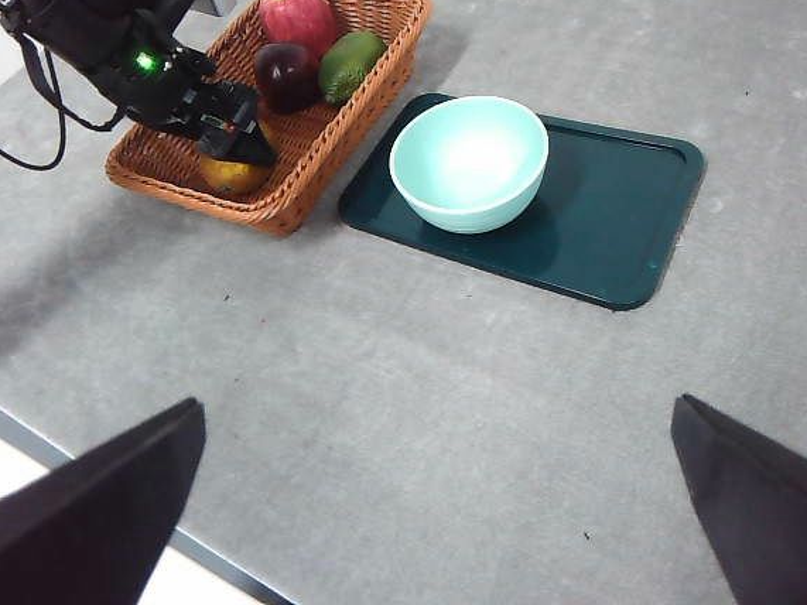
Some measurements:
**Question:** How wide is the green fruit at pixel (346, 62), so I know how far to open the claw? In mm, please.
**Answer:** approx. 42 millimeters

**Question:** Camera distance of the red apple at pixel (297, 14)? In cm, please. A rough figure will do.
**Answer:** approx. 60 centimeters

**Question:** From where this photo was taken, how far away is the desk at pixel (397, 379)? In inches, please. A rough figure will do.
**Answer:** approx. 17 inches

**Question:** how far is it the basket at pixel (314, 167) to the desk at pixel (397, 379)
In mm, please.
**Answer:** approx. 180 millimeters

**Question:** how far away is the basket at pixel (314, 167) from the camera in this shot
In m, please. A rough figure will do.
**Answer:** approx. 0.50 meters

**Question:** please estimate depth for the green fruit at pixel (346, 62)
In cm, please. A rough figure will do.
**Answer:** approx. 56 centimeters

